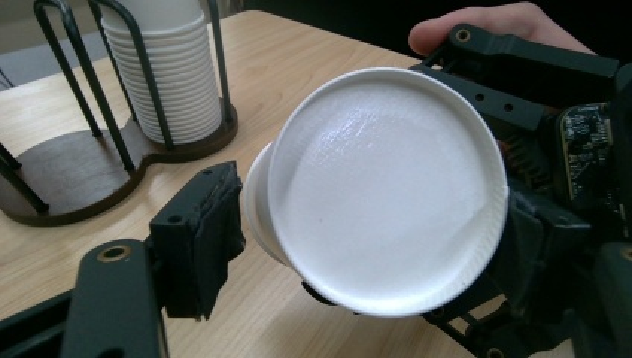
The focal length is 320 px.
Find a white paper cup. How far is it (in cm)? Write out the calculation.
Pixel: (376, 190)
Endpoints: (291, 115), (482, 270)
Apparent size = √((482 - 291)² + (270 - 115)²) = 246 px
Actual size ≈ 5.9 cm
Depth = focal length × actual size / apparent size = 320 × 5.9 / 246 = 7.7 cm
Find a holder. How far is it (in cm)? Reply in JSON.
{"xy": [64, 181], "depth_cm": 25.6}
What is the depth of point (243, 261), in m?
0.22
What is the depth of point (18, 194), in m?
0.24
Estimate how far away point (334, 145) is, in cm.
7.6
